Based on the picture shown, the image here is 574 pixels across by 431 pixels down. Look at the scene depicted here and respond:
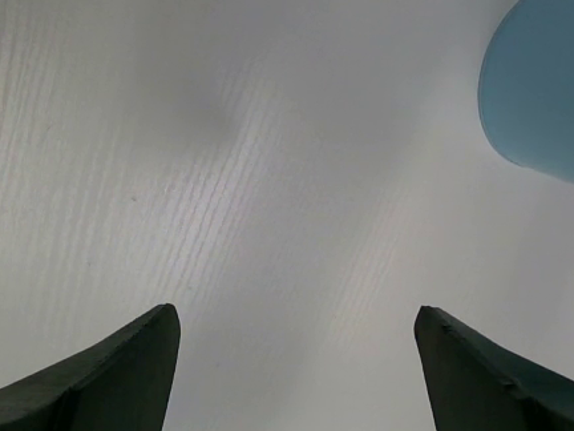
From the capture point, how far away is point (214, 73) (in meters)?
0.243

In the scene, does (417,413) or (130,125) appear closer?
(130,125)

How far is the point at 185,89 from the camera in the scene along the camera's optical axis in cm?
24.2

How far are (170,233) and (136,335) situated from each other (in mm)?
149

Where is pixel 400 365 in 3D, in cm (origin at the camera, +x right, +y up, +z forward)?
(7.6, -10.0, 33.8)

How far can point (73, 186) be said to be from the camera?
24.2cm

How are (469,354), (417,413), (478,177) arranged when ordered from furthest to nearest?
(417,413), (478,177), (469,354)

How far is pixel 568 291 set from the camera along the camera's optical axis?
0.362 meters

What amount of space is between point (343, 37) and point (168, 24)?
0.082m

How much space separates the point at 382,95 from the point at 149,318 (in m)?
0.186

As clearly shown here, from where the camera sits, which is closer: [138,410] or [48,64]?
[138,410]

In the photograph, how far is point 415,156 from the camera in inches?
11.34

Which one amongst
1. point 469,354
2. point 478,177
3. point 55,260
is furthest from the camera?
point 478,177

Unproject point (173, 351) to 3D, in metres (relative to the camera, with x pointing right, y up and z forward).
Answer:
(-0.031, -0.038, 0.142)

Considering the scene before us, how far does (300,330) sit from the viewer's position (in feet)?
0.998

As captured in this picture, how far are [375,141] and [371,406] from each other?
18.1 centimetres

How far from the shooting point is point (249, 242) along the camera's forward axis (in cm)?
27.6

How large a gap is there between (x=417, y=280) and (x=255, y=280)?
104 mm

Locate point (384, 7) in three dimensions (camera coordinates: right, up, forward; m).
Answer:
(0.048, 0.101, 0.256)

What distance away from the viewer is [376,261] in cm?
30.4

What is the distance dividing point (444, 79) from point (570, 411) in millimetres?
234

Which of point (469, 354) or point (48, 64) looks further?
point (48, 64)

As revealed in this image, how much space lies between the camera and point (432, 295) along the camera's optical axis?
12.82 inches
